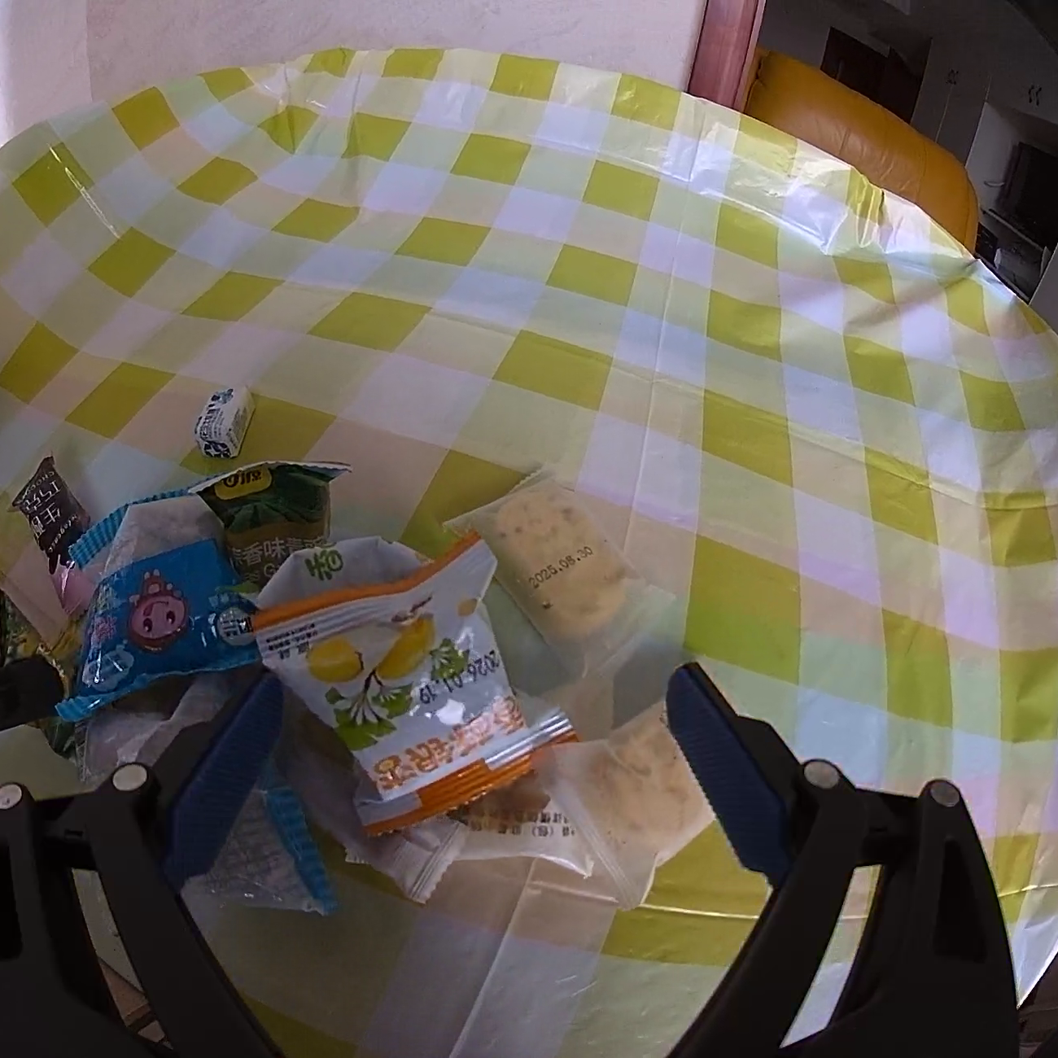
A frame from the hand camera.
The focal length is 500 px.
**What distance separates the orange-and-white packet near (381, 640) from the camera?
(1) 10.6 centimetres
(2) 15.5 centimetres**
1

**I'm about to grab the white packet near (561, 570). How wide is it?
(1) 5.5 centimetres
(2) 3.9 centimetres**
2

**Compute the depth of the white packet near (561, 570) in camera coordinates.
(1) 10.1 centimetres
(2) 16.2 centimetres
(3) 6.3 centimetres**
2

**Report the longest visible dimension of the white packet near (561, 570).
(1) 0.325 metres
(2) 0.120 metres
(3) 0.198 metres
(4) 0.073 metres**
4

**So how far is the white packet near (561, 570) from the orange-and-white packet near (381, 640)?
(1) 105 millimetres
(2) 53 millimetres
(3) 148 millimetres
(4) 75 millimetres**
4

